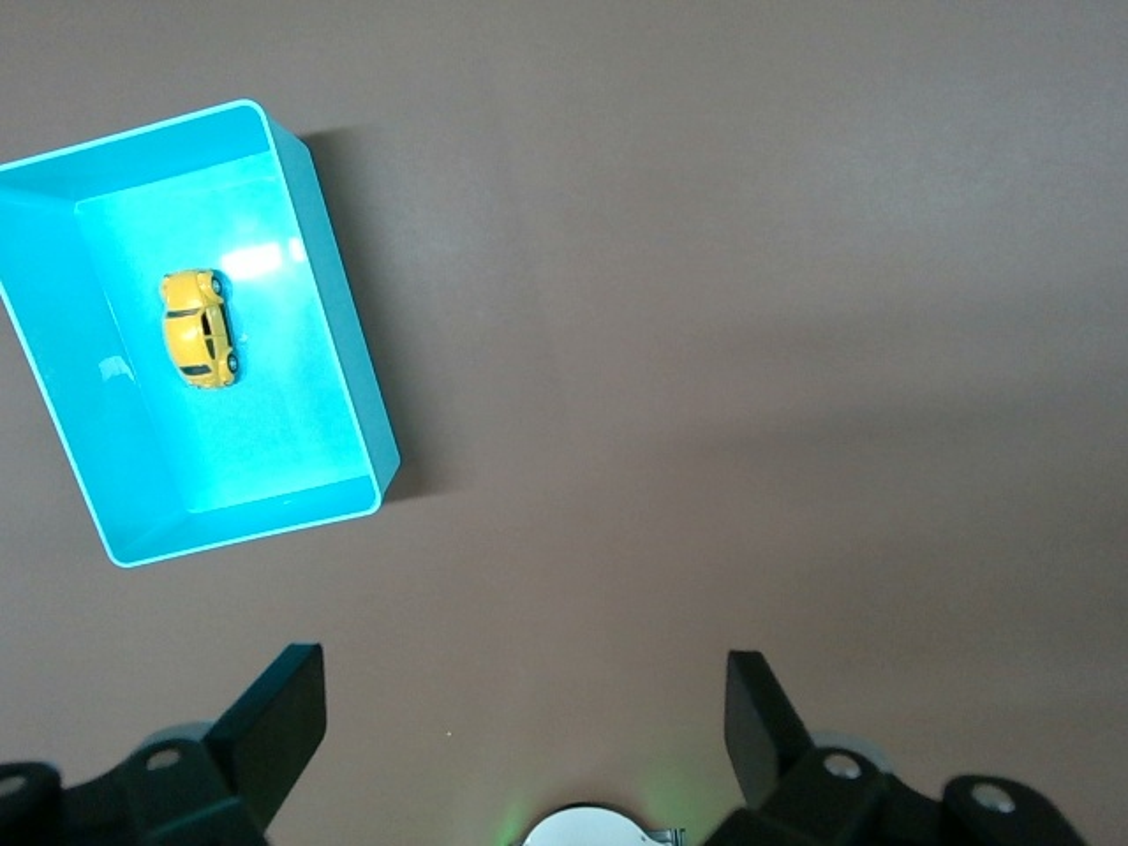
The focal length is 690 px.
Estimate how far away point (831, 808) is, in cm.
9.6
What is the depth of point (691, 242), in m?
0.60
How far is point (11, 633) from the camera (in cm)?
69.1
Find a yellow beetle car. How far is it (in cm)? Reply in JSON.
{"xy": [198, 335], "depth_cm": 58.6}
